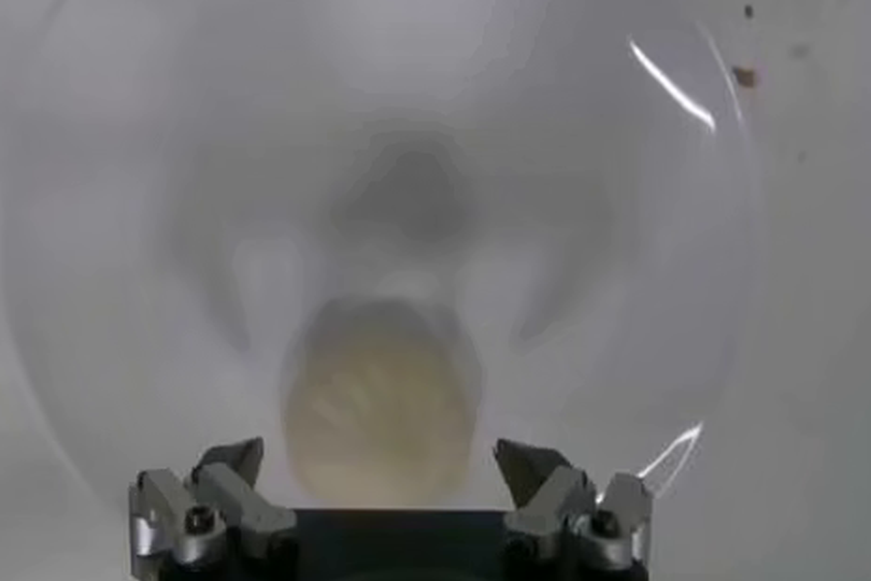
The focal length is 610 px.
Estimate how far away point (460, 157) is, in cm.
26.9
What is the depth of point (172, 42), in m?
0.251
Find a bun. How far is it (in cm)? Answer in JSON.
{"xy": [376, 400], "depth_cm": 27.1}
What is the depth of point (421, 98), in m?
0.263
